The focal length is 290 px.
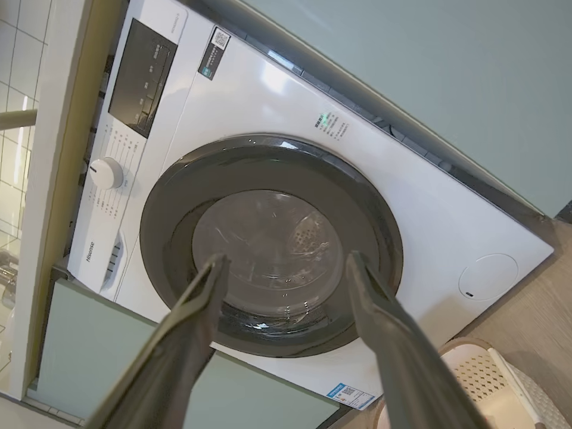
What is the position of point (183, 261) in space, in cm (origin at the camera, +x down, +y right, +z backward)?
(9.3, -20.2, -57.5)

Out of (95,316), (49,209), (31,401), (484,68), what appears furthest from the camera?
(31,401)

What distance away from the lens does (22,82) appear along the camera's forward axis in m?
1.03

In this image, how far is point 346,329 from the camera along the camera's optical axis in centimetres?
59.1

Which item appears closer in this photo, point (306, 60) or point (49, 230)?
point (306, 60)

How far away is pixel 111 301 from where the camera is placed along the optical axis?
650mm

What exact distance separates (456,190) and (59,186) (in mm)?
723

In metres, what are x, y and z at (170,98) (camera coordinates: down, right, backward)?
(-0.182, -0.182, -0.454)

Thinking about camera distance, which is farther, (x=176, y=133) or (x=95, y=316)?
(x=95, y=316)

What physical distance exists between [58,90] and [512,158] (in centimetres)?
75.0

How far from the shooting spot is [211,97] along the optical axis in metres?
0.45

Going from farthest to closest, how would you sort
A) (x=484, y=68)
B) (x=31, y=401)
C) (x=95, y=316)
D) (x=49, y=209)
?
(x=31, y=401), (x=95, y=316), (x=49, y=209), (x=484, y=68)

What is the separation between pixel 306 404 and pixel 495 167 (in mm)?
719

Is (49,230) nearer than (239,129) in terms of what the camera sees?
No

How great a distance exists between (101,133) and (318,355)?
64.7cm

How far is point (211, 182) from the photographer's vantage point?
47.9cm

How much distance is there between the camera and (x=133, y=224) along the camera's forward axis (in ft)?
1.83

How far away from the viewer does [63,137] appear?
49.6 centimetres

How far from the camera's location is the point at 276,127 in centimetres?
46.2

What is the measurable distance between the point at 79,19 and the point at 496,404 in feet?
3.02

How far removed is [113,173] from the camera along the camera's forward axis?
0.51 metres

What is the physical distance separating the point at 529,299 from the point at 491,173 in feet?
0.94

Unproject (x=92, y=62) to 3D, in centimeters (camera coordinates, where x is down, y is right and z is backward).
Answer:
(-24.6, -31.1, -45.8)
